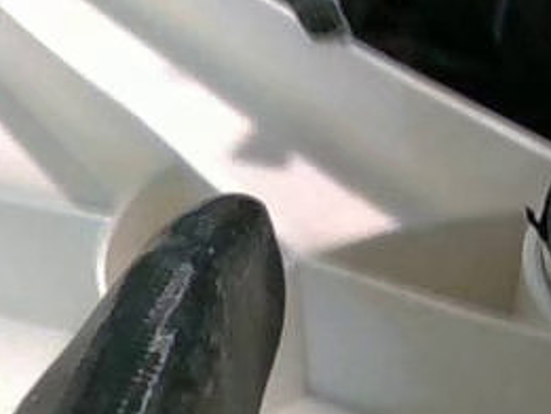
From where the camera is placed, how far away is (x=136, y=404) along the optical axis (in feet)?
0.213

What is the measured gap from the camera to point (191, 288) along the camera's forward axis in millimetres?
76

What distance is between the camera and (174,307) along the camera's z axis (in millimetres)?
74

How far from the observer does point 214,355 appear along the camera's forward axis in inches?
2.85

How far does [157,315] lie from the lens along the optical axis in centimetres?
7.2

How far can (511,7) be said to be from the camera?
21.1cm

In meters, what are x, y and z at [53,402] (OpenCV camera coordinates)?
(-0.016, 0.015, 0.067)

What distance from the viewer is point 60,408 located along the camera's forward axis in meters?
0.066

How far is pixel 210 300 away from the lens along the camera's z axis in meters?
0.076

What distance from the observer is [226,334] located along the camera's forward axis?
0.253ft
